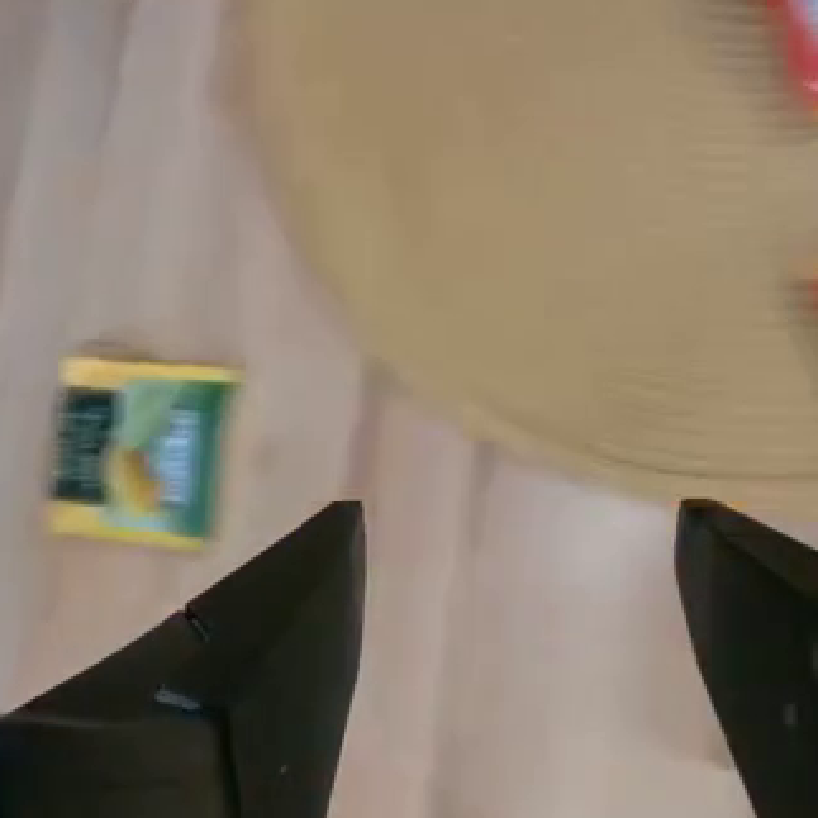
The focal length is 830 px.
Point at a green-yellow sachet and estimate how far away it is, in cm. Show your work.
Position in the image: (143, 452)
Opposite edges: (132, 541), (152, 359)
Size in the image = sqrt((152 - 132)^2 + (541 - 359)^2) = 183 px
Real size: about 6.6 cm
Distance from the camera = focal length * real size / size in the image = 830 * 6.6 / 183 = 29.9 cm
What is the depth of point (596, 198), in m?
0.249
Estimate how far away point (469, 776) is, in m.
0.241
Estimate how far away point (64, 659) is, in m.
0.305
